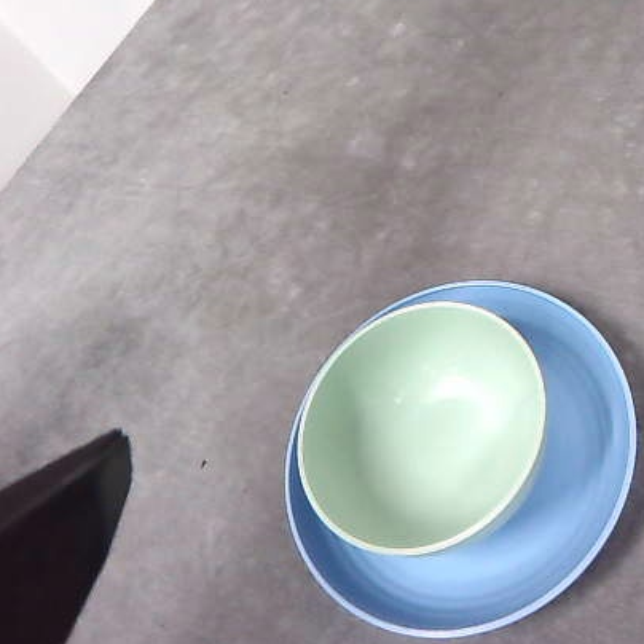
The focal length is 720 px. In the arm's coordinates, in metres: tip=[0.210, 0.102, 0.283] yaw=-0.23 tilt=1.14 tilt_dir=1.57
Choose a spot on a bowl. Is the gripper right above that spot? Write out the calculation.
Bowl: at (420, 426)
Going straight down, the gripper lands: below the image
Error right in the image ≈ -0.103 m
Error up in the image ≈ 0.156 m
Image right, in the arm's axes = (cos(yaw), sin(yaw)) = (cos(-0.23), sin(-0.23)) = (0.974, -0.228)
Image up, in the arm's axes = (-sin(yaw), cos(yaw)) = (0.228, 0.974)
Move = error right × image right + error up × image up = -0.103 × (0.974, -0.228) + 0.156 × (0.228, 0.974) = (-0.065, 0.175) m
Target = tip + move = (0.210, 0.102) + (-0.065, 0.175) = (0.145, 0.277) m
Length of the move = √((-0.065)² + 0.175²) = 0.187 m
Lined up (within 0.02 m)? 0.187 ≥ 0.02, so no
